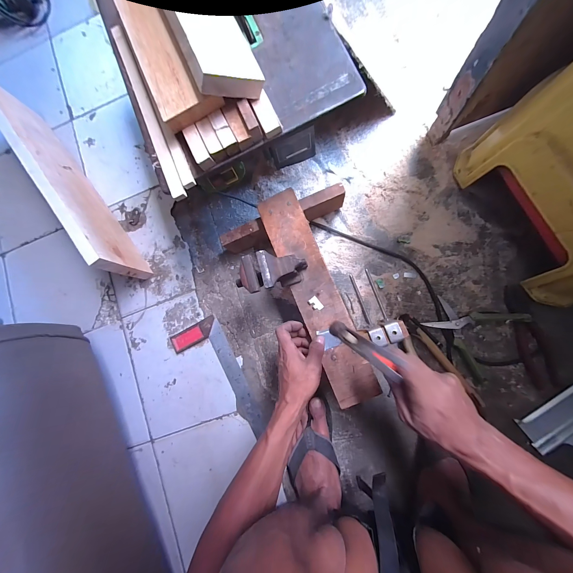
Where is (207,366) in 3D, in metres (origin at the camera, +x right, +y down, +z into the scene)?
(-0.184, 0.187, 0.572)

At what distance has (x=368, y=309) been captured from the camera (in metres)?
0.542

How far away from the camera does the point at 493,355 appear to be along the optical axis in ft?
1.598

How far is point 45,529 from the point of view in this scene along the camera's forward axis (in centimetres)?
36.8

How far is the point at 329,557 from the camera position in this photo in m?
0.232

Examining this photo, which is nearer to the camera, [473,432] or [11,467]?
[473,432]

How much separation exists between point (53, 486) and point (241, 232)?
1.745 feet

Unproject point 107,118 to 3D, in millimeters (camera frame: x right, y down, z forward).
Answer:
(-498, -470, 684)

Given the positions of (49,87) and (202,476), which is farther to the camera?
(49,87)

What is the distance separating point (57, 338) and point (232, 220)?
0.430 meters

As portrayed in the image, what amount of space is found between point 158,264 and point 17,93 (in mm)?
677

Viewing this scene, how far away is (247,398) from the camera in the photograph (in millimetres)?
549

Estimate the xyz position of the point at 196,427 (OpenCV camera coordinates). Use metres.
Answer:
(-0.205, 0.319, 0.555)

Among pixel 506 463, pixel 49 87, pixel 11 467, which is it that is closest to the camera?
pixel 506 463

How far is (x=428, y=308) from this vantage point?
52.1 cm

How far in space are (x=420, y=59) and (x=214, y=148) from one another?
58.1 centimetres

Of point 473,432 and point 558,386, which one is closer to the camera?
point 473,432

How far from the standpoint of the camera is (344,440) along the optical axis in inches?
20.51

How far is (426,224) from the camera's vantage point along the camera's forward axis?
1.772 feet

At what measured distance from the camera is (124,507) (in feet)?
1.637

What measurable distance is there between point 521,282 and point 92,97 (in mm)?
1165

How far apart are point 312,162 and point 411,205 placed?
0.252 m

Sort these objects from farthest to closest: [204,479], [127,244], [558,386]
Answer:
1. [127,244]
2. [204,479]
3. [558,386]
